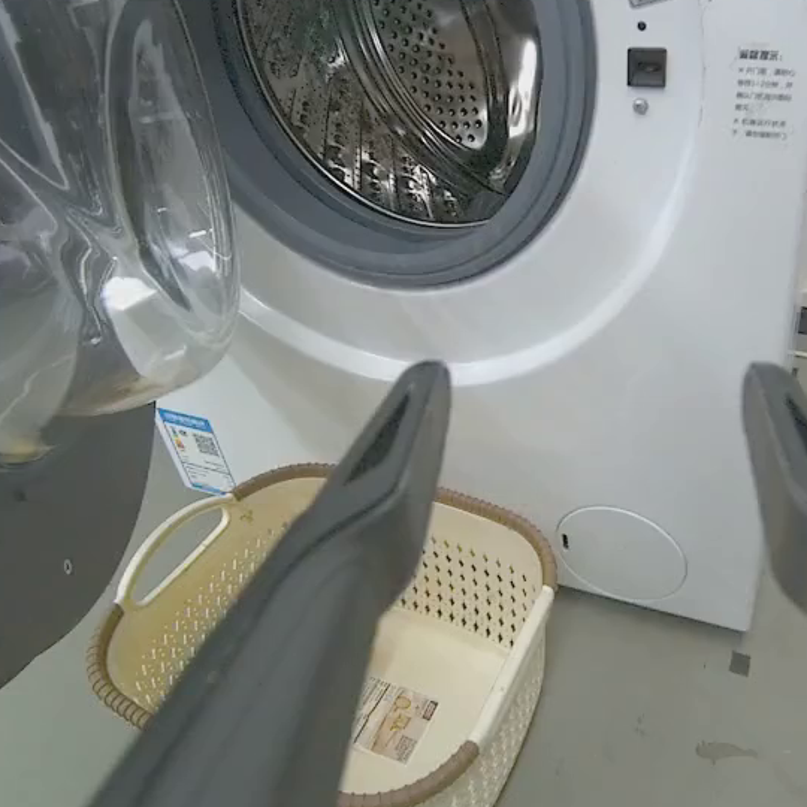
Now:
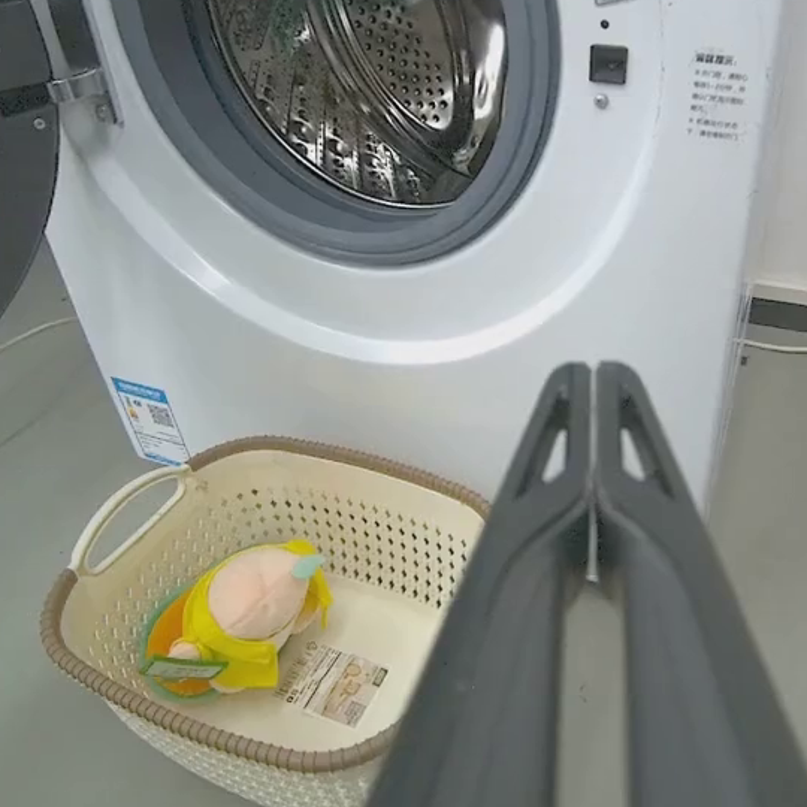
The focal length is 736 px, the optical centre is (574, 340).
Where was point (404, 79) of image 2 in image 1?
[438, 101]
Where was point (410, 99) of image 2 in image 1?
[444, 120]
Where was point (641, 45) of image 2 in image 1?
[681, 45]
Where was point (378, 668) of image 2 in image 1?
[428, 701]
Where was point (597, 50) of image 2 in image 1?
[634, 53]
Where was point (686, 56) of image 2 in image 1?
[729, 53]
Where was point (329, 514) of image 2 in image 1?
hidden
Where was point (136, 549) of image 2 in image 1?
[183, 581]
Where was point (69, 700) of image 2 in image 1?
[119, 735]
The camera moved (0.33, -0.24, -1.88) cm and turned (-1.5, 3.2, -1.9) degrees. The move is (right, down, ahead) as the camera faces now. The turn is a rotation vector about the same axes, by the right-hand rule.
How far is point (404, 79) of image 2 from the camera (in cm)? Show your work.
In image 1: (438, 101)
Lens distortion: small
With the camera's turn undone = (438, 101) rotated by (1.5, -3.2, 1.9) degrees = (402, 71)
Shift in y = 71 - 79 = -8 px, too small to triangulate
Depth ≈ 87.4 cm
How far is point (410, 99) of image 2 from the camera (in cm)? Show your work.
In image 1: (444, 120)
Lens distortion: small
With the camera's turn undone = (444, 120) rotated by (1.5, -3.2, 1.9) degrees = (408, 91)
Shift in y = 91 - 99 = -8 px, too small to triangulate
Depth ≈ 88.3 cm
